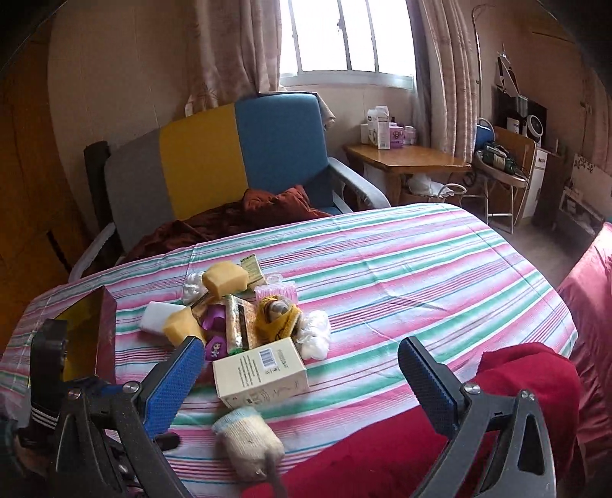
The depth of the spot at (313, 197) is 105.2 centimeters.
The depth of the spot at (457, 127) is 102.5 centimeters.
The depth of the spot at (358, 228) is 53.3 centimeters.
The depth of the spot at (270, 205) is 63.0 centimeters.
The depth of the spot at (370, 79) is 105.8 centimeters.
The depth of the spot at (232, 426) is 18.9 centimeters.
